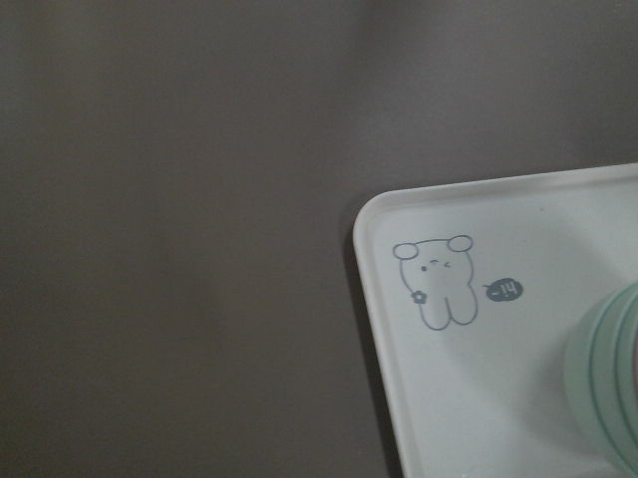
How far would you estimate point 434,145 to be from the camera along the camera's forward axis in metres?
0.350

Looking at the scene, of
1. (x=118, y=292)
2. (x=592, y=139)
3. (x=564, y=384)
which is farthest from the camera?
(x=592, y=139)

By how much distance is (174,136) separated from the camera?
1.068ft

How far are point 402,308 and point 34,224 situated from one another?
0.247m

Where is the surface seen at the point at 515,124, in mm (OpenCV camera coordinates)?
(154, -92, 365)

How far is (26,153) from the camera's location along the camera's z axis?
1.013 feet

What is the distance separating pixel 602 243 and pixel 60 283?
1.248ft

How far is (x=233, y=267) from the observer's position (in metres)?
0.308

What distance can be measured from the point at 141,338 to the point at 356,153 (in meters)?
0.193

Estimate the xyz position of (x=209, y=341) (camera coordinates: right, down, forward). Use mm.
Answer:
(-69, 63, 294)

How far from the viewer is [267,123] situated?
1.107 ft

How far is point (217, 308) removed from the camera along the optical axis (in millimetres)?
300

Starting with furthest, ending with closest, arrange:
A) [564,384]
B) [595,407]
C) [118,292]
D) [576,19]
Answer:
[576,19] → [564,384] → [118,292] → [595,407]

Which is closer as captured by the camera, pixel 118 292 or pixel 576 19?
pixel 118 292

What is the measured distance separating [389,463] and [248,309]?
131 millimetres

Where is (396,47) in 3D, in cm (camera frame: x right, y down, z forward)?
(6.1, -15.5, 36.9)

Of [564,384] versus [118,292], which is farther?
[564,384]

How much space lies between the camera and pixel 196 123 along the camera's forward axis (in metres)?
0.330

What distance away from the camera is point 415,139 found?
350mm

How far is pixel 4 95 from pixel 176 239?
0.518ft

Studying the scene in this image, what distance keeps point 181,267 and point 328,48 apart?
0.202 meters

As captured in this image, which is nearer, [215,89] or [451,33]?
[215,89]

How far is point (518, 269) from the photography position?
0.333 m
